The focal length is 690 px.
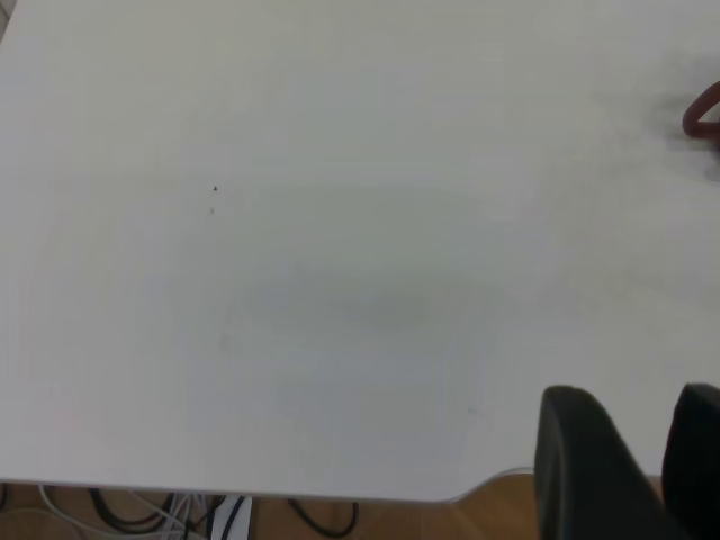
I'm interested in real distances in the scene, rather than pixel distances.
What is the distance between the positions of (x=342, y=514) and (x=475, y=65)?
3.257 feet

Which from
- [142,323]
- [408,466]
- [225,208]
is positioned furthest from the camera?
[225,208]

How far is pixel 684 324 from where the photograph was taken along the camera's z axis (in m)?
0.496

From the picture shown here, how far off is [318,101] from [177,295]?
0.208 meters

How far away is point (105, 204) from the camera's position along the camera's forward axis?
557 millimetres

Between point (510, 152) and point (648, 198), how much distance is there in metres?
0.113

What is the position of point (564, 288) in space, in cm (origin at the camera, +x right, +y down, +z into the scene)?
(14.5, 0.8, 51.2)

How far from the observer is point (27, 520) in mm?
1402

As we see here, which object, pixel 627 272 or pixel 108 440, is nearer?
pixel 108 440

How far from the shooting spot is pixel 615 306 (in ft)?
1.655

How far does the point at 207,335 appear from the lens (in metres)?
0.504

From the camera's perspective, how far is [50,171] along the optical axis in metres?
0.572

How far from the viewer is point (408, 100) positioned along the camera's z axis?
59.3 centimetres

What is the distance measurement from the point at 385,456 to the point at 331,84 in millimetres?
324

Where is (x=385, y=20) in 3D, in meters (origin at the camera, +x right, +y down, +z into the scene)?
(0.016, -0.236, 0.634)

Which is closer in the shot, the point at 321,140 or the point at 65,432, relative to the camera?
the point at 65,432

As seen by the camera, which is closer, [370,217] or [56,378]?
[56,378]

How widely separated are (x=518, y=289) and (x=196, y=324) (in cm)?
23.9

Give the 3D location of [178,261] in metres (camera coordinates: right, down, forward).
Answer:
(-0.146, -0.013, 0.532)

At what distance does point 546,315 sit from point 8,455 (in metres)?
0.385

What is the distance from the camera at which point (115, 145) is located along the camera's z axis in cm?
58.2

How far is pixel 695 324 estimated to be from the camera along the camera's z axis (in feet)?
1.628

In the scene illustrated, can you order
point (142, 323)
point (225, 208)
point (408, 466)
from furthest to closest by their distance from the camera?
point (225, 208)
point (142, 323)
point (408, 466)
